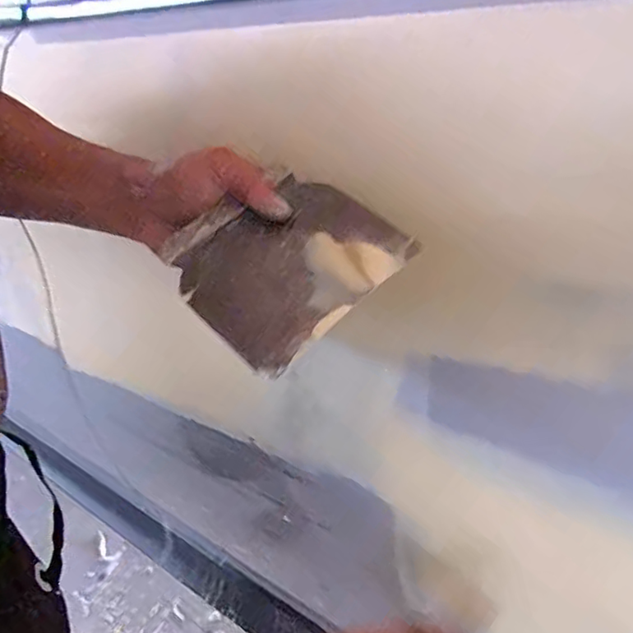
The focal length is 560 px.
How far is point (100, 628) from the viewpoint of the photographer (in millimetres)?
1180

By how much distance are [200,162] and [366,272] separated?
0.13 m

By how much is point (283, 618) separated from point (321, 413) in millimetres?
465

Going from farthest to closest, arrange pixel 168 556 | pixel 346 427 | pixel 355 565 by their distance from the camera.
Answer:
pixel 168 556, pixel 355 565, pixel 346 427

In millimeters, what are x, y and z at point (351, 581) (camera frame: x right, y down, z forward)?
(46, 346, 730)

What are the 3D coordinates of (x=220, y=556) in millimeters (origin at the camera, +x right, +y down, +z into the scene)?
(-148, 371, 867)

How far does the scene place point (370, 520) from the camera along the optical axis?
49.7 centimetres

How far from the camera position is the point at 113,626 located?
3.890ft

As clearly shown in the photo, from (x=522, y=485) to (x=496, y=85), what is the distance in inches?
10.36

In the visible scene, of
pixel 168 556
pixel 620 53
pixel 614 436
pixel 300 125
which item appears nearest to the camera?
pixel 620 53

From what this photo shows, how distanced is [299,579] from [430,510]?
38.7cm

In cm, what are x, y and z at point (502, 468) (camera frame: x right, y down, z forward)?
(13.2, 10.8, 39.8)

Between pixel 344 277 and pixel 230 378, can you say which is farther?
pixel 230 378

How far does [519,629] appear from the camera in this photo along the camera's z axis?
1.425ft

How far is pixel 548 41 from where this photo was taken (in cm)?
29.2

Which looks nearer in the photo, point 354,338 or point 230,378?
point 354,338

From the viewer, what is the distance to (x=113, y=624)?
1.19 m

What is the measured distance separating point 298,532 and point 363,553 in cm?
9.8

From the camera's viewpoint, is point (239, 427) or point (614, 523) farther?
point (239, 427)

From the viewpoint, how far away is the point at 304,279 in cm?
31.5

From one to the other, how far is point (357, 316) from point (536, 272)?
0.441 feet

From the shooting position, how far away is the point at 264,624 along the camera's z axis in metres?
0.81

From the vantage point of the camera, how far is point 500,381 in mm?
377
